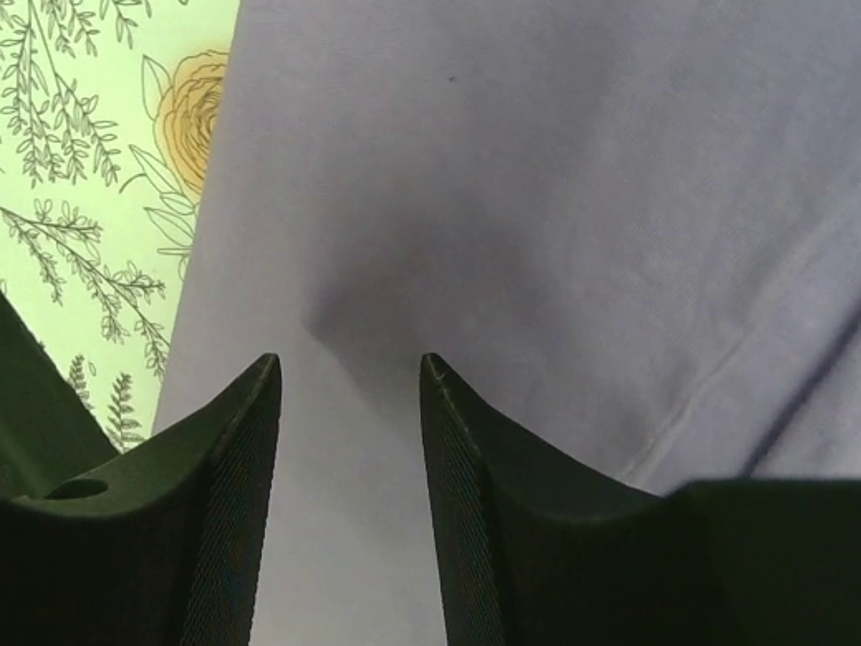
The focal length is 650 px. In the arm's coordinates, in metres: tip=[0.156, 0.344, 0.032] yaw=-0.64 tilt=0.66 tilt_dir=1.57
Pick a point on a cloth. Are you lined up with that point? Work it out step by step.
Cloth: at (547, 134)
Spot straight below the gripper: (379, 338)
Error right in the image: about 0.036 m
Error up in the image: about 0.053 m
Image right, in the arm's axes = (cos(yaw), sin(yaw)) = (cos(-0.64), sin(-0.64)) = (0.802, -0.597)
Image up, in the arm's axes = (-sin(yaw), cos(yaw)) = (0.597, 0.802)
Move = error right * image right + error up * image up = 0.036 * (0.802, -0.597) + 0.053 * (0.597, 0.802) = (0.061, 0.021) m
Target = tip + move = (0.156, 0.344) + (0.061, 0.021) = (0.217, 0.365) m
Distance to move = sqrt(0.061^2 + 0.021^2) = 0.065 m
Lined up (within 0.02 m)? 0.065 >= 0.02, so no
